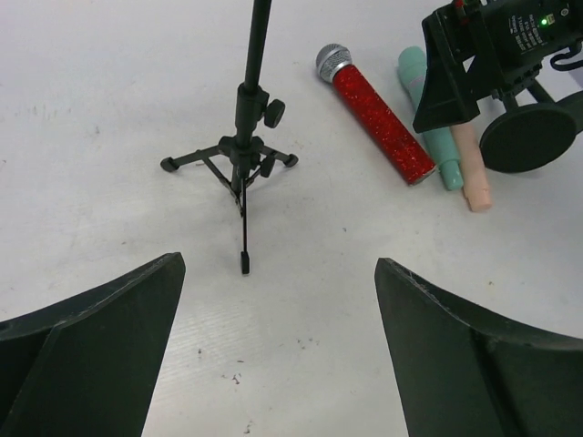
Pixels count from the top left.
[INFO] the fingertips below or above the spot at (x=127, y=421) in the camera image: above
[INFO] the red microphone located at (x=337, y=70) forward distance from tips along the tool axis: 38.6 centimetres
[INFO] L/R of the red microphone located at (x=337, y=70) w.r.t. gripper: right
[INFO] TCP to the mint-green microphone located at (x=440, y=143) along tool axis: 30.6 centimetres
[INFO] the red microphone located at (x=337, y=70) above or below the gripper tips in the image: above
